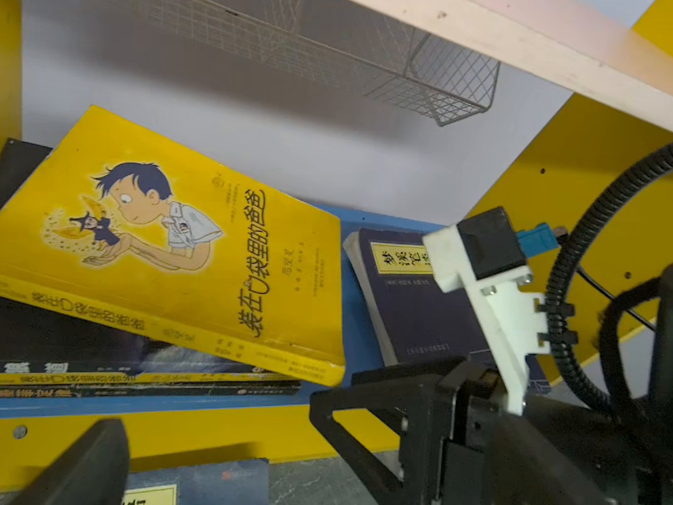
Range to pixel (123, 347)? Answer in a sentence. By my estimate, pixel (123, 347) is 0.241 m from the camera.
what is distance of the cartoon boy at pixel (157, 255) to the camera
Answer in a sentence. The distance from the camera to the cartoon boy at pixel (157, 255) is 0.255 m.
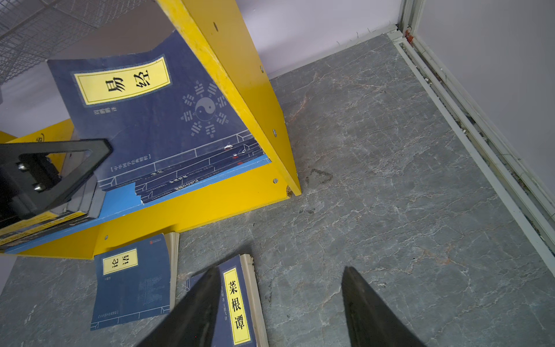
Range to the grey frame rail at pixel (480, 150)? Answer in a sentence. By my estimate, the grey frame rail at pixel (480, 150) is 0.306 m from the camera.
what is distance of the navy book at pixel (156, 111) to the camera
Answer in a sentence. The distance from the camera to the navy book at pixel (156, 111) is 0.224 m.
